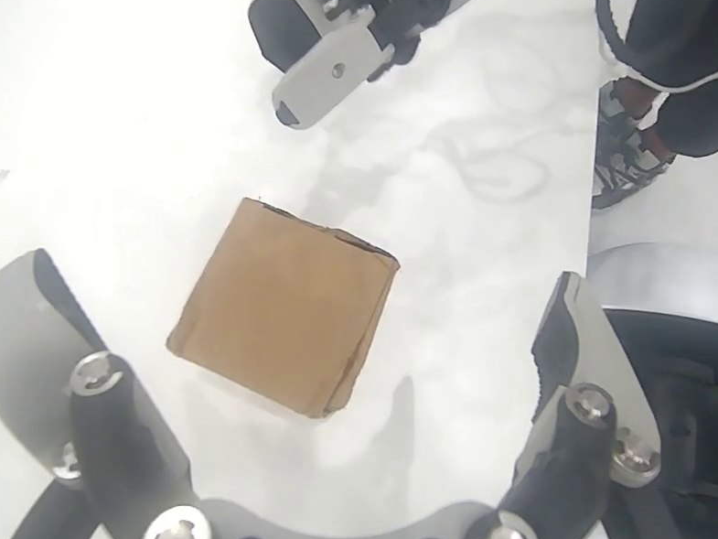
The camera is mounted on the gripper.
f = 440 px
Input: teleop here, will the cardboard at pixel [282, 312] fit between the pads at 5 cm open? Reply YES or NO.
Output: NO.
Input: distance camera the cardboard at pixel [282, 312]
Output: Roughly 7.8 in.
